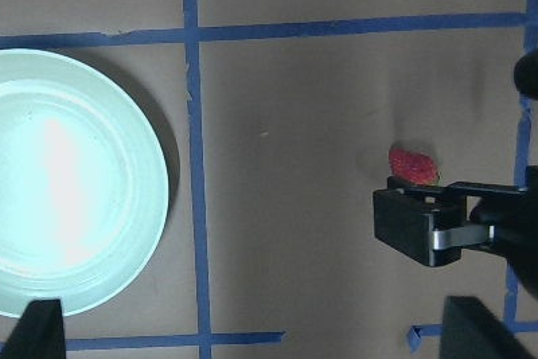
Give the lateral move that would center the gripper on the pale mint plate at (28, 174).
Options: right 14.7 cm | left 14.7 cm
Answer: left 14.7 cm
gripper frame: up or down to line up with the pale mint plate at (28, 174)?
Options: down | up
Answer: down
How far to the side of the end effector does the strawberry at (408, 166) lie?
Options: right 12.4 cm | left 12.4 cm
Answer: right 12.4 cm
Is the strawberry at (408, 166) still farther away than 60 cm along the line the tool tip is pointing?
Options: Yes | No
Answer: No
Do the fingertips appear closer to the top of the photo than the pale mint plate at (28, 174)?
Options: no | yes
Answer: no
